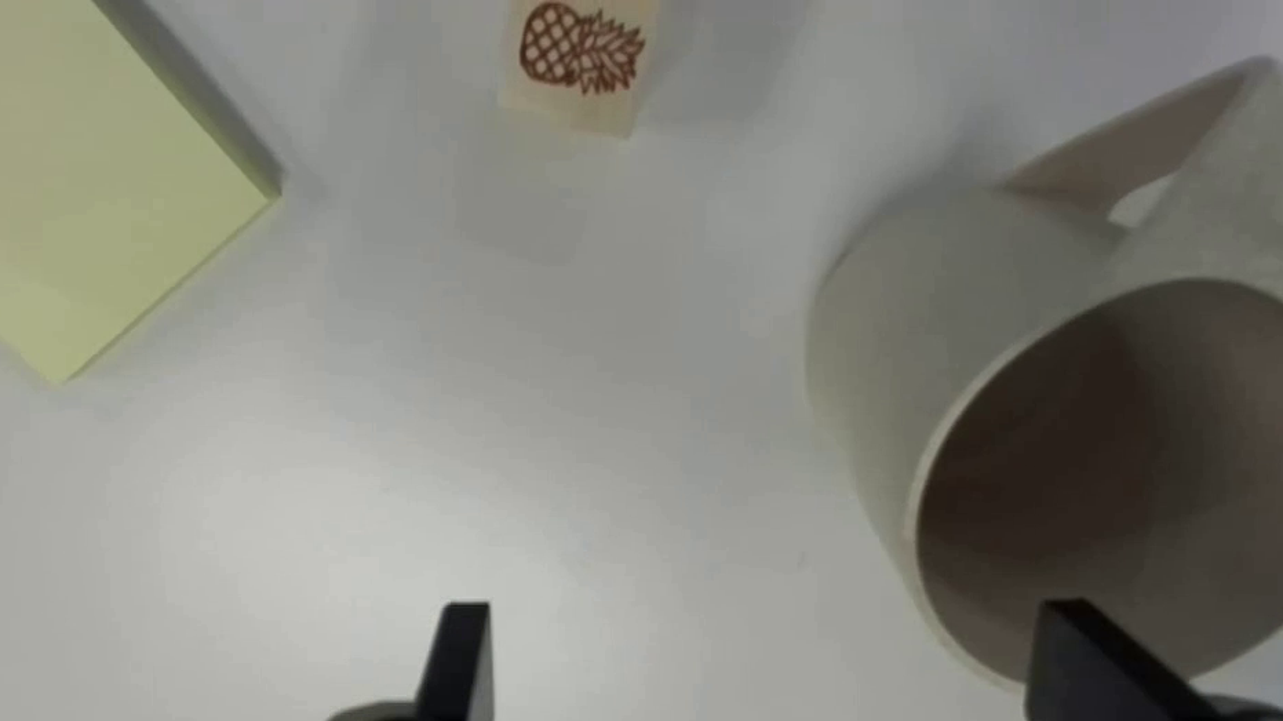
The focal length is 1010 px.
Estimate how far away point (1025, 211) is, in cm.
20.4
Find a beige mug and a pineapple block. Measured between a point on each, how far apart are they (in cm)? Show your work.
Beige mug: pixel (1107, 394), depth: about 24.5 cm
Pineapple block: pixel (580, 43), depth: about 20.6 cm
Gap in the image plane: about 14.4 cm
Depth gap = 24.5 - 20.6 = 3.9 cm
Straight-line distance = sqrt(gap in the image plane^2 + depth gap^2) = sqrt(14.4^2 + 3.9^2) = 14.9 cm
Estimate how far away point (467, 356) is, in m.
0.270
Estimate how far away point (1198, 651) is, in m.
0.185
